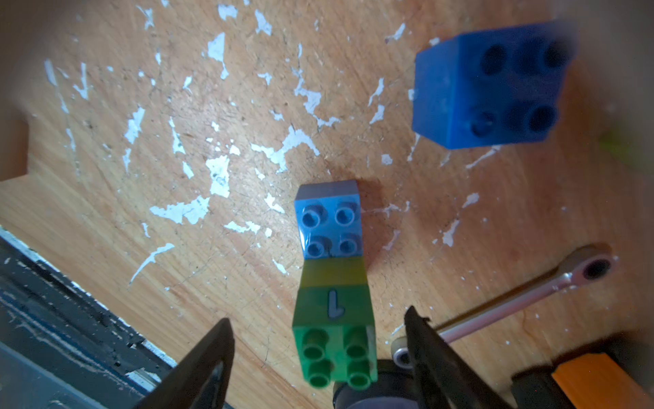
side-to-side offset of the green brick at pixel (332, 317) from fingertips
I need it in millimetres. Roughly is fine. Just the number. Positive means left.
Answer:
-4
